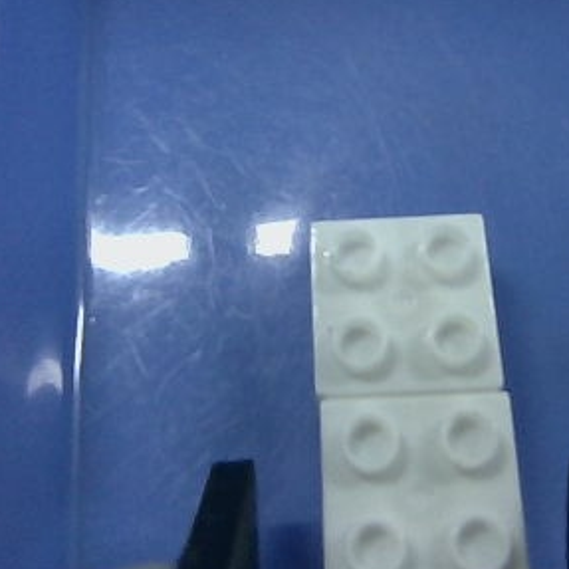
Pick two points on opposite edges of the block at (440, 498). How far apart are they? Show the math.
Actual size ≈ 3.2 cm
Opposite edges: (323, 504), (521, 495)
Size in the image = √((521 - 323)² + (504 - 495)²) = 198 px
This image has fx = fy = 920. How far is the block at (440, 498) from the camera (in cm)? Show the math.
Distance = focal length · actual size / size in the image = 920 · 3.2 / 198 = 14.9 cm
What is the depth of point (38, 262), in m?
0.179
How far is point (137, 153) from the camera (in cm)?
19.9
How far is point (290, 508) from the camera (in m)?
0.168
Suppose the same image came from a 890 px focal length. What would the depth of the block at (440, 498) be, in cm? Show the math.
Distance = focal length · actual size / size in the image = 890 · 3.2 / 198 = 14.4 cm
